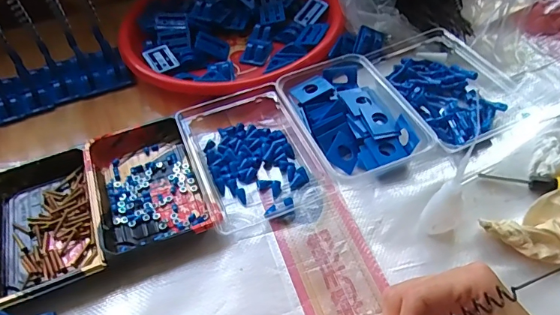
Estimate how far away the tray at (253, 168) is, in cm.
46.2
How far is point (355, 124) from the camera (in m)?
0.452
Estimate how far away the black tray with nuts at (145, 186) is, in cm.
44.1
